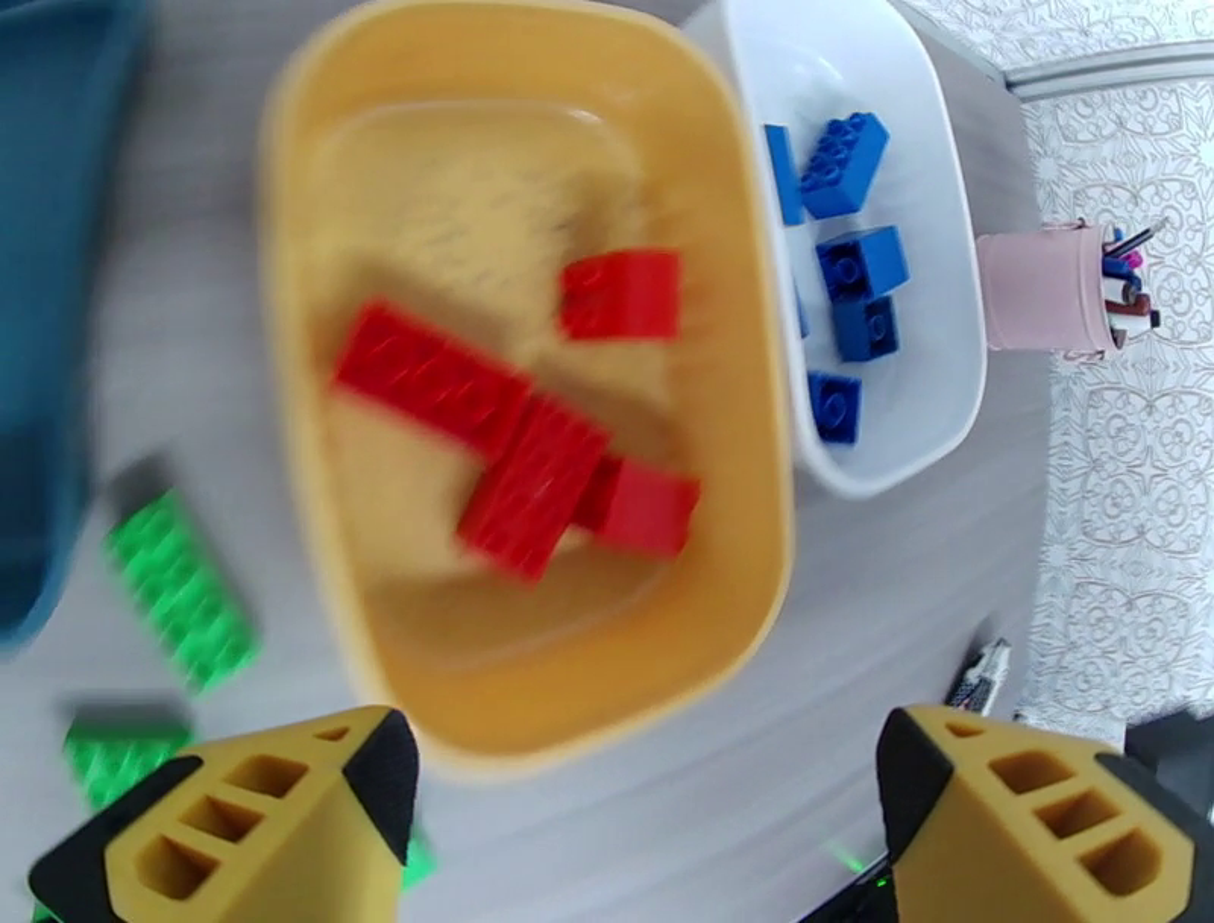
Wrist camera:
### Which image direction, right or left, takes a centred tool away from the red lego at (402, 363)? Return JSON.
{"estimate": "right"}

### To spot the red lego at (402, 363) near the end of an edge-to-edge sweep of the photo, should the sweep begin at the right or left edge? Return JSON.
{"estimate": "right"}

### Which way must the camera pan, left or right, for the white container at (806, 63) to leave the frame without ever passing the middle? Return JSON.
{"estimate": "left"}

